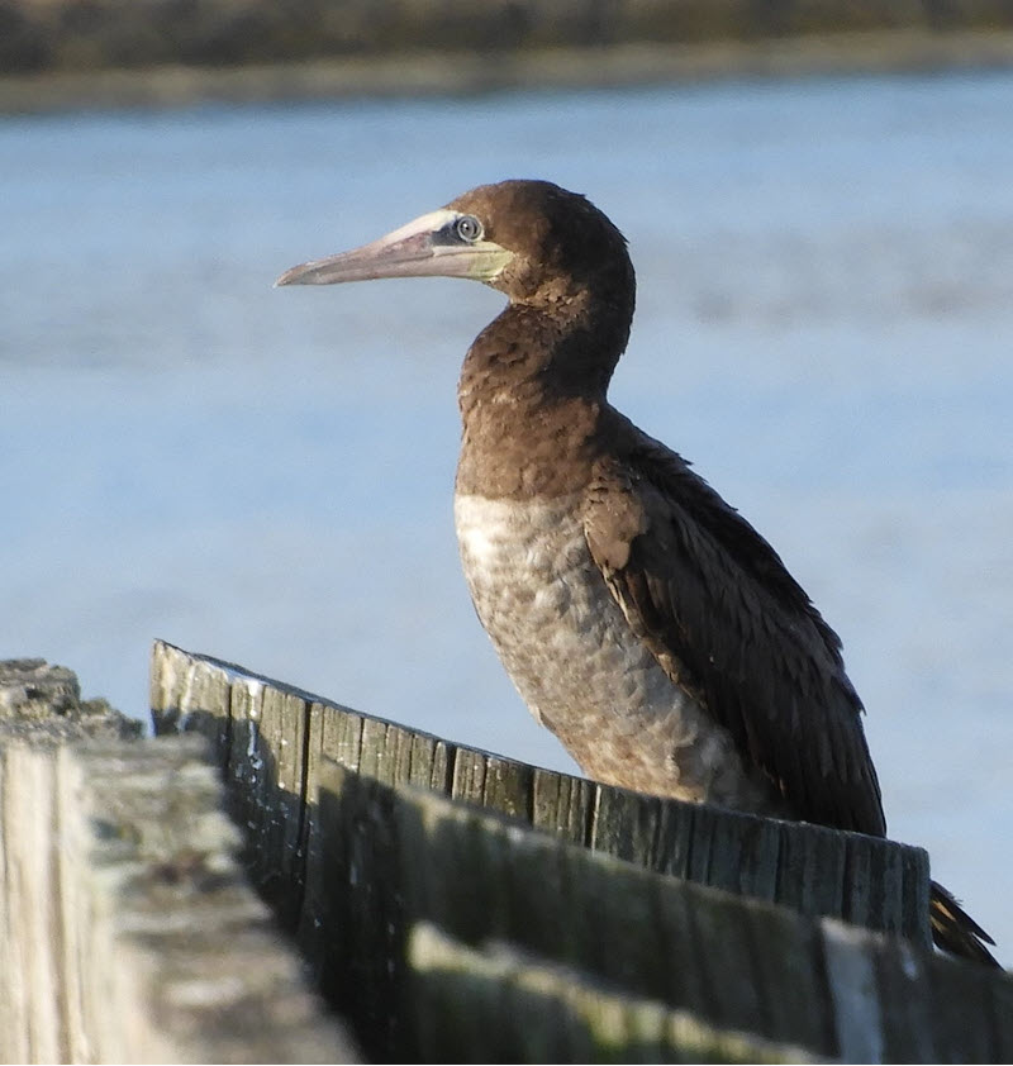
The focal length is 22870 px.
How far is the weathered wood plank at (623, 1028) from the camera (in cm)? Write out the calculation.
Edges: (407, 948), (823, 1059)
Actual span ~ 13.6 cm
Span in pixels = sqrt((823 - 407)**2 + (1059 - 948)**2) = 431 px
Distance = focal length * actual span / span in pixels = 22870 * 13.6 / 431 = 721.7 cm
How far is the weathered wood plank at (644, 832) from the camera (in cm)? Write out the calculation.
Edges: (155, 730), (928, 945)
Actual span ~ 39.6 cm
Span in pixels = sqrt((928 - 155)**2 + (945 - 730)**2) = 802 px
Distance = focal length * actual span / span in pixels = 22870 * 39.6 / 802 = 1129.2 cm
